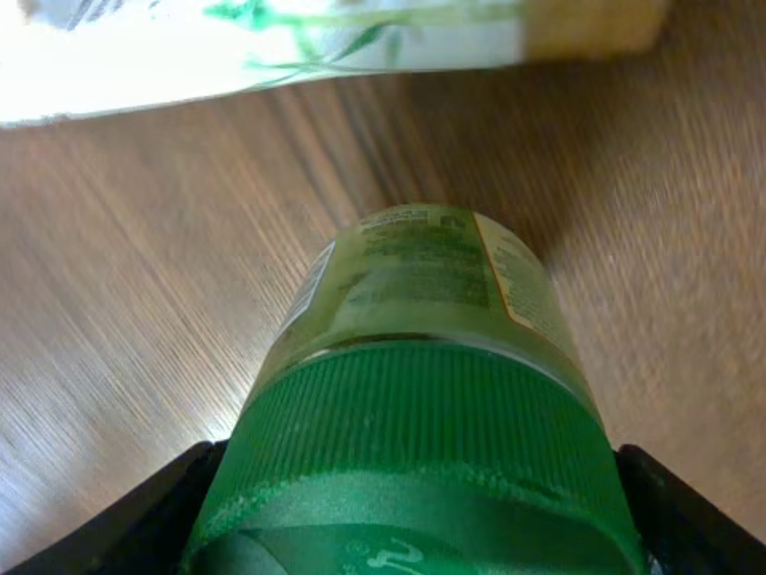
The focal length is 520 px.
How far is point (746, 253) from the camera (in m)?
0.153
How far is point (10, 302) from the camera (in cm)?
19.3
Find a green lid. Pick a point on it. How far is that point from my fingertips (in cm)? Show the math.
Where the fingertips would meet: pixel (406, 476), depth ≈ 9.5 cm
Green lid: pixel (420, 457), depth ≈ 5.9 cm
Ahead = object depth − fingertip depth = 5.9 − 9.5 = -3.6 cm
Right of the fingertips ≈ 0.2 cm
Down from the fingertips ≈ -1.5 cm
Straight-line distance = √(ahead² + right² + down²) = √((-3.6)² + 0.2² + (-1.5)²) = 3.9 cm
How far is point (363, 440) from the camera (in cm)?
6.1
